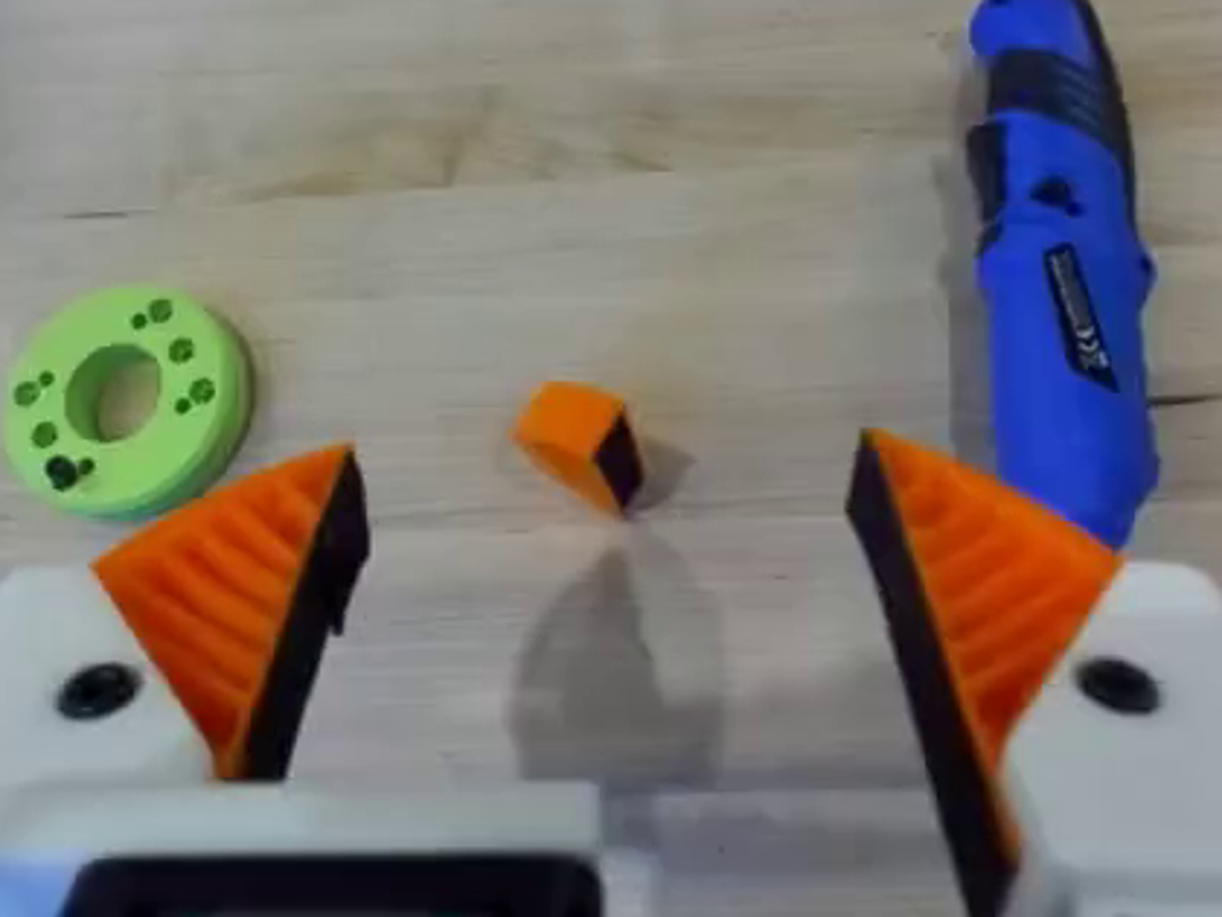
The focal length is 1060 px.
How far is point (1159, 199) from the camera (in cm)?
39.5
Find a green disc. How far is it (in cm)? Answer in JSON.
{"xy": [141, 475], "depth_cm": 38.1}
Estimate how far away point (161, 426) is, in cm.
38.7
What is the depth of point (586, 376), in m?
0.397
